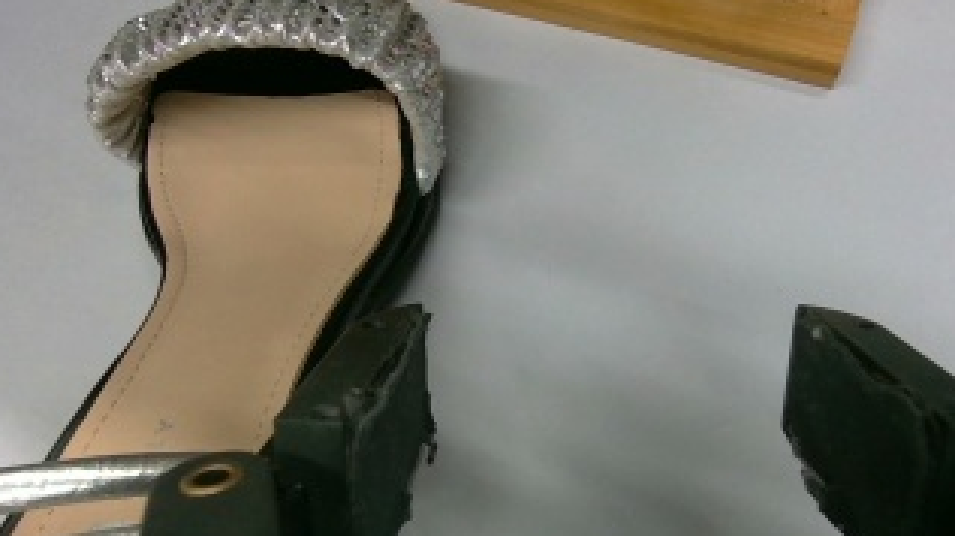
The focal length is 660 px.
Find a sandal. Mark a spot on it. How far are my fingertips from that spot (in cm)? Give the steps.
Where the fingertips would meet: pixel (602, 347), depth ≈ 11.2 cm
Sandal: pixel (269, 85), depth ≈ 19.4 cm
Ahead = object depth - fingertip depth = 19.4 - 11.2 = 8.2 cm
Right of the fingertips ≈ -9.2 cm
Down from the fingertips ≈ -7.3 cm
Distance = √(ahead² + right² + down²) = √(8.2² + (-9.2)² + (-7.3)²) = 14.3 cm
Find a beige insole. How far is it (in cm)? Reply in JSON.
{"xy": [272, 167], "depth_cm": 17.6}
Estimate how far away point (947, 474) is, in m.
0.07
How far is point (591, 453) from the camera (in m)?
0.15
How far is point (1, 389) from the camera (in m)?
0.17
